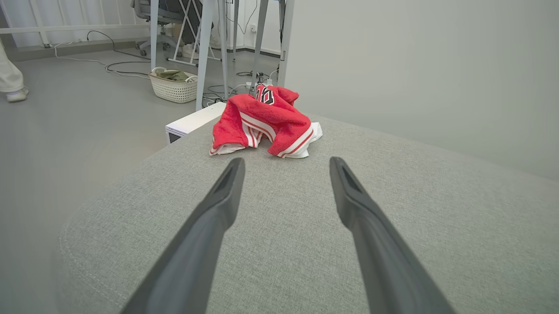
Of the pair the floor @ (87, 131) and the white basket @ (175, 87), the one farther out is the white basket.
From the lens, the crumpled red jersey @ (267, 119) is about 0.340 metres away.
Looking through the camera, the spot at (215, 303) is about 0.188 metres away.
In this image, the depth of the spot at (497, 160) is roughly 0.608 metres.
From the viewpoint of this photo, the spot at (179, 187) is 0.286 metres away.
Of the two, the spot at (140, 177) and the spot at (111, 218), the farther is the spot at (140, 177).
